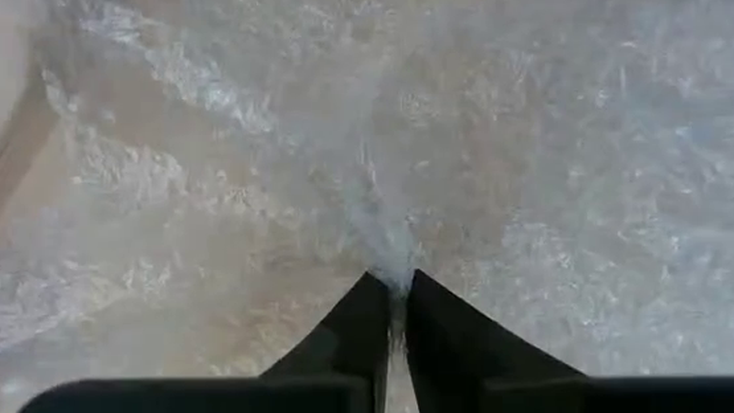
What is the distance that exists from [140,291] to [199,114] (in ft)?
0.192

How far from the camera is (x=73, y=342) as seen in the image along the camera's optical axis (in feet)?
0.431

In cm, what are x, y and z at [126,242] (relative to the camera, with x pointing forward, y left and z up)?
(13.2, 7.6, -1.1)

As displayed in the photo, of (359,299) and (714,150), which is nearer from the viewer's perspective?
(359,299)

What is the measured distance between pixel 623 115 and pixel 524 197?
0.137ft

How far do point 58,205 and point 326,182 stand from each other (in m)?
0.084

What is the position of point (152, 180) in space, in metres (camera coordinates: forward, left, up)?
(0.133, 0.067, 0.008)

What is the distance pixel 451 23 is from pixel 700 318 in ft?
0.413

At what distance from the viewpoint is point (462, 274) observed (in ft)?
0.448

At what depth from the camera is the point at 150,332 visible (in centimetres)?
13.2

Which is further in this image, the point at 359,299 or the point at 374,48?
the point at 374,48

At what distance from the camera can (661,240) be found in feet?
0.461

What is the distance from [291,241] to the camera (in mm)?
135

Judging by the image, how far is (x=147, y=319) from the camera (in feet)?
0.433

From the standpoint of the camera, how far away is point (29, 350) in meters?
0.131

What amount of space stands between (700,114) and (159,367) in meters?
0.190

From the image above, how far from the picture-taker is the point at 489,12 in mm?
137

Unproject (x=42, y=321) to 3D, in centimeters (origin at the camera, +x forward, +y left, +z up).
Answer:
(13.1, 10.2, -3.6)

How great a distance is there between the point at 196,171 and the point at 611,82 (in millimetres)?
135

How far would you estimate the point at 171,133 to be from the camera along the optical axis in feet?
0.436

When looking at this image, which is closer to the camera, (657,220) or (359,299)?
(359,299)
